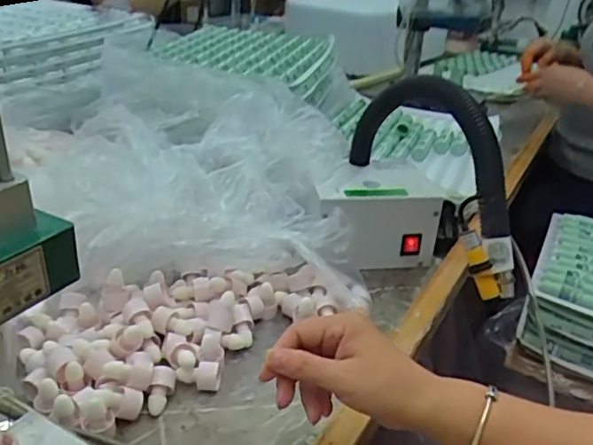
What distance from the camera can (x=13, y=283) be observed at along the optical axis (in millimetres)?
283

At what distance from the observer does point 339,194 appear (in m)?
0.717

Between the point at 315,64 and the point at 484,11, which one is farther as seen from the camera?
the point at 484,11

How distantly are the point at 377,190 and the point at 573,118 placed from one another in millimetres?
553

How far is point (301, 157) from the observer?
0.747m

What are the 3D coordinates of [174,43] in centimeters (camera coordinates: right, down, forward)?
(-24.1, -35.3, 116.4)

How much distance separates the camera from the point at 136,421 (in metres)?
0.517

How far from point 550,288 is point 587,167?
47.5cm

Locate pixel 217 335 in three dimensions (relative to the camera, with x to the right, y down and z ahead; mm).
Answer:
(-78, 112, 582)

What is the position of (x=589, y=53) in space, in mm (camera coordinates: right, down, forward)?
(582, -335, 1169)

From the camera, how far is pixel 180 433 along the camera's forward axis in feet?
1.665

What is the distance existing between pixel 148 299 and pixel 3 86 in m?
0.524

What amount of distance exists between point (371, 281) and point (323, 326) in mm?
314

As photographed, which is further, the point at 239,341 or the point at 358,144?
the point at 358,144

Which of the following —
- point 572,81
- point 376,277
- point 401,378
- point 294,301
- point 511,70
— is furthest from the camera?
point 511,70

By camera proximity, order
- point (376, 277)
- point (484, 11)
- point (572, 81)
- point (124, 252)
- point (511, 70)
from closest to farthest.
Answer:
1. point (124, 252)
2. point (376, 277)
3. point (572, 81)
4. point (484, 11)
5. point (511, 70)

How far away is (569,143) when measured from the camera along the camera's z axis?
1241mm

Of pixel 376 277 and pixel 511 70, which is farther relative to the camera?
pixel 511 70

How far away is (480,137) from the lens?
577mm

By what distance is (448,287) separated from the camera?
0.697 m

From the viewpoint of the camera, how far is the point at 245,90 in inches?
33.39

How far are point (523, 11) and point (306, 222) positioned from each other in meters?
1.662

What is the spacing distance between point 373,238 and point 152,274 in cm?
26.2
